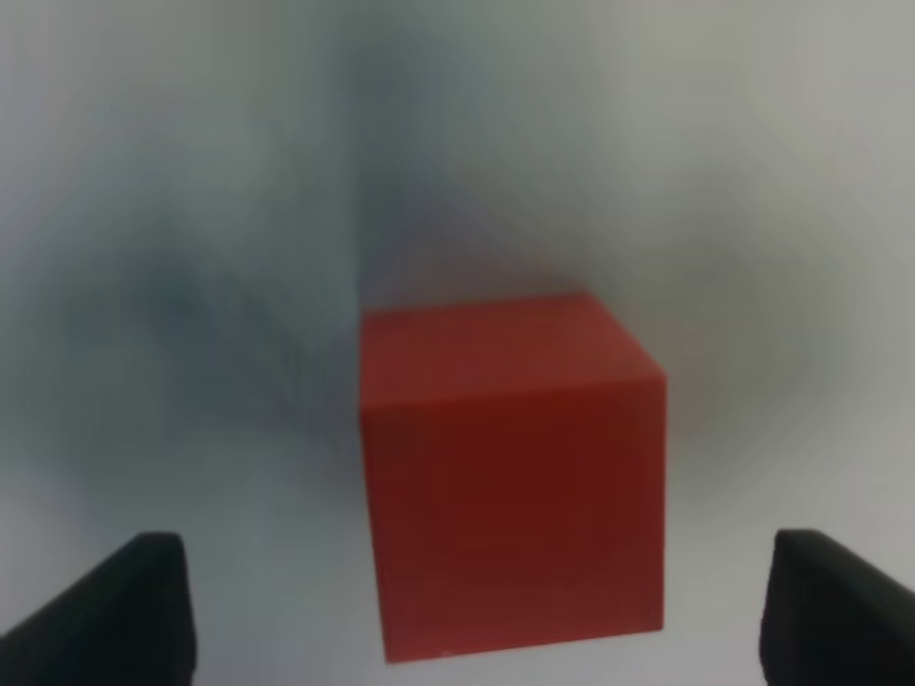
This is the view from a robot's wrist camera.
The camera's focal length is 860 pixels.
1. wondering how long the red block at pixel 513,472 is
approximately 2.2 in
